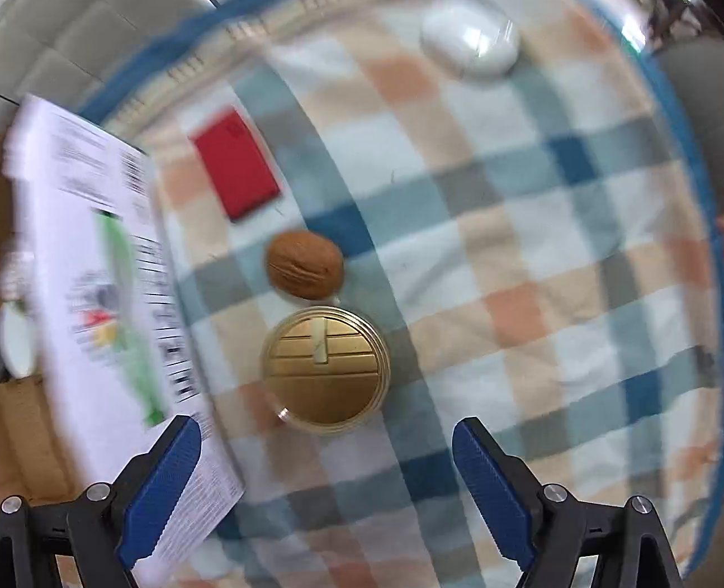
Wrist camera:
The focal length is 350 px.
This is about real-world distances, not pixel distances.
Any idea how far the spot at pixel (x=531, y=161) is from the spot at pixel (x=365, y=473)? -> 19.8 centimetres
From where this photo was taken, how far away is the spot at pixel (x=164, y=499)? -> 7.0 centimetres
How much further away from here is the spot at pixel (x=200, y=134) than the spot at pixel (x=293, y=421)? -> 2.6 centimetres
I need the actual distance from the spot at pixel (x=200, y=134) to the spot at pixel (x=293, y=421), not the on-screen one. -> 18.1 centimetres
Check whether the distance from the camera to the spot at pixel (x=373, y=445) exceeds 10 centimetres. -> yes
